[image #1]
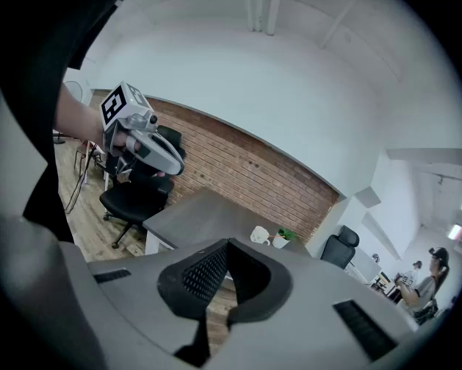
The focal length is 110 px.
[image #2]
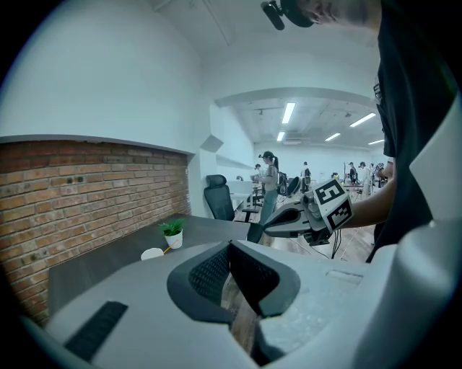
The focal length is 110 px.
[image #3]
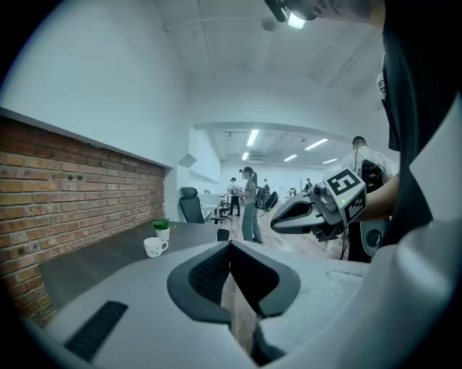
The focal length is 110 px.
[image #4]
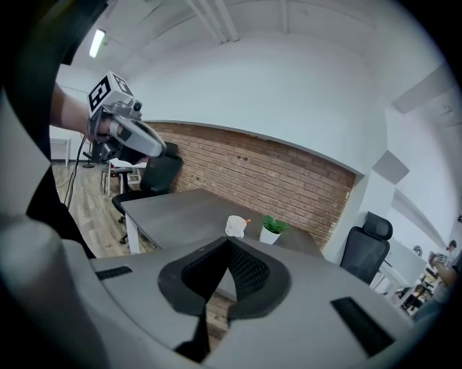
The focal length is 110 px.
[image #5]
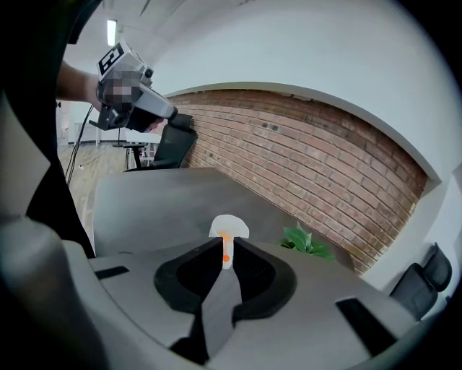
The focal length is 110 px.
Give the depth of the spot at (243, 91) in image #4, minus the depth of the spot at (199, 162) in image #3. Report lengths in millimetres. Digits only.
-1805
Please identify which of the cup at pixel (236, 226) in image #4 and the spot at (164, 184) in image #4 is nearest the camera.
cup at pixel (236, 226) in image #4
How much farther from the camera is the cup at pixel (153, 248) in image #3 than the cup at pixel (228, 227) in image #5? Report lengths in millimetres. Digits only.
179
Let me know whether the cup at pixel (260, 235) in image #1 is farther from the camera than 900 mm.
nope
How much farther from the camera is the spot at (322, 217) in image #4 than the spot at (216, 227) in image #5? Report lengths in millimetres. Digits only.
548
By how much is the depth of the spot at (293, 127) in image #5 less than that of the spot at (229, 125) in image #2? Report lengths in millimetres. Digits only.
1896
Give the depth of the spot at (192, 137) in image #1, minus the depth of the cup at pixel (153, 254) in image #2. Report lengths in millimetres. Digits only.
710
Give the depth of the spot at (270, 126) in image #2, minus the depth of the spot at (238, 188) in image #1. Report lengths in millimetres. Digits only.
2676
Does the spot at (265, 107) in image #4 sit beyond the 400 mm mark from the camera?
yep
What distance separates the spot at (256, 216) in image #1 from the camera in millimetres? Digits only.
1074
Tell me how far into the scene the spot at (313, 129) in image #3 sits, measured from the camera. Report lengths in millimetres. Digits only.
1512
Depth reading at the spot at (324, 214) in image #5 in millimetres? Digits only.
502
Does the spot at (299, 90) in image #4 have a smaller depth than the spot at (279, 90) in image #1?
yep
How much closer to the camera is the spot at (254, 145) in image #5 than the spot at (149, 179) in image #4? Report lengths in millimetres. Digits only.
468
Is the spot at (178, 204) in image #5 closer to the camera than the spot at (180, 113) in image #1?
yep
